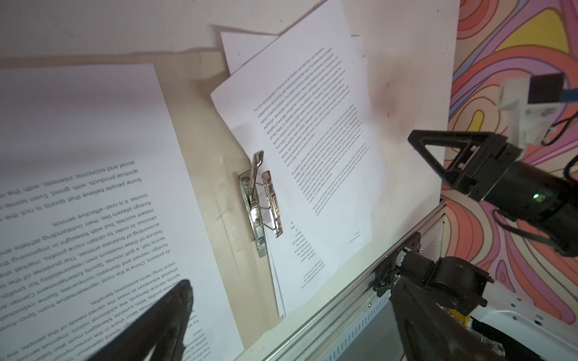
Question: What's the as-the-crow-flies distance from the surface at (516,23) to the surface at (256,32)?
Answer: 64.0 cm.

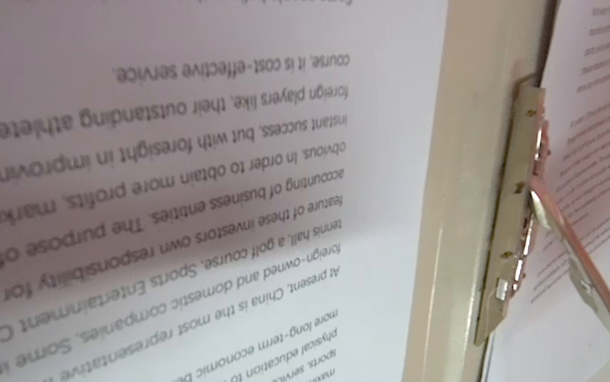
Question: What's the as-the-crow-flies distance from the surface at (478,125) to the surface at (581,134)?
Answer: 8.5 cm.

